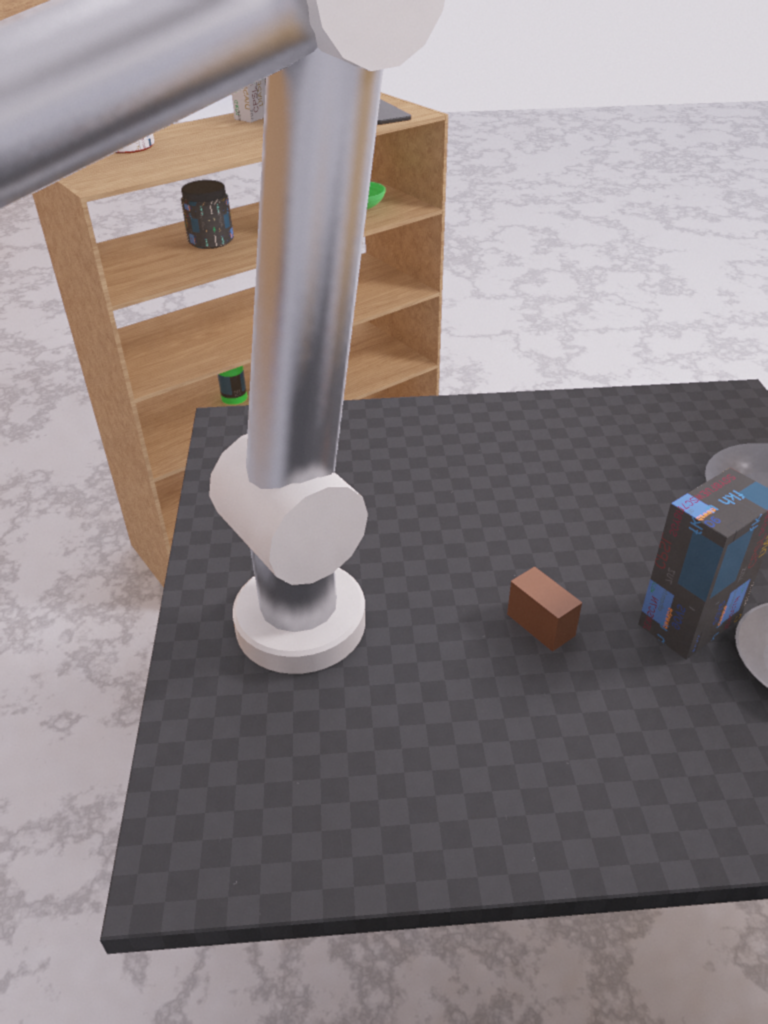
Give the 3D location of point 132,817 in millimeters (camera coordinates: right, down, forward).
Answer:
(-225, 273, 742)

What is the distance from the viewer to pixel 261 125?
1506 millimetres

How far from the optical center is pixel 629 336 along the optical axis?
2.714 meters

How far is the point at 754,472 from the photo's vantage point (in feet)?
3.644

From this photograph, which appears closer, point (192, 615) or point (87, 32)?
point (87, 32)

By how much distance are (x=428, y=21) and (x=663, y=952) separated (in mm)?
1266

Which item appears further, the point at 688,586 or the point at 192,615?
the point at 192,615

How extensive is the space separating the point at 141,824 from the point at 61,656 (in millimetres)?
1064

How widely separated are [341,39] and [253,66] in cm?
6.0

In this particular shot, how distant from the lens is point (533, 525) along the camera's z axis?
1.041 metres

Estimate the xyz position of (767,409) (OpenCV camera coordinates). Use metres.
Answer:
(0.571, -0.153, 1.236)

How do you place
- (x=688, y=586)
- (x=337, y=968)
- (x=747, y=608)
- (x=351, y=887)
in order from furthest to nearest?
(x=337, y=968) > (x=747, y=608) > (x=688, y=586) > (x=351, y=887)

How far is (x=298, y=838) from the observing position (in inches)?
28.54

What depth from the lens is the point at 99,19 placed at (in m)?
0.458

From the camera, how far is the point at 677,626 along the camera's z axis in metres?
0.861

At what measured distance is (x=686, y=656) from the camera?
0.868 metres

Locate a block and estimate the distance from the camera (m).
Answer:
(544,608), 0.863 m

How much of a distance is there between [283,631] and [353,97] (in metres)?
0.509
